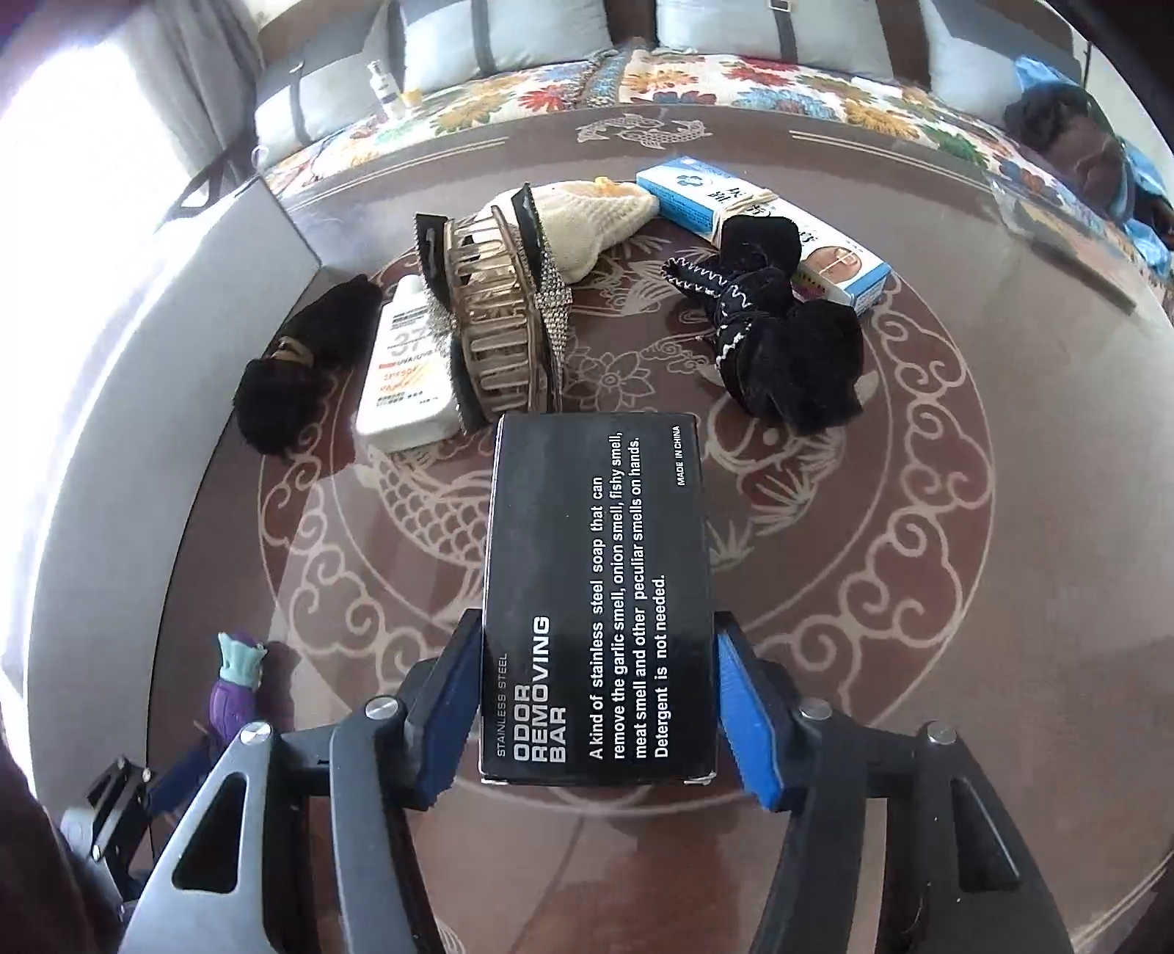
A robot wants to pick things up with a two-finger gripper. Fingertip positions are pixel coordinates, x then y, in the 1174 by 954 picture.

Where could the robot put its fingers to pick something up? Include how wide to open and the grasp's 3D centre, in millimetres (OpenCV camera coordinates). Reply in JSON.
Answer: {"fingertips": [[672, 374], [874, 355]], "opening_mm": 81, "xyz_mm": [68, -51, 148]}

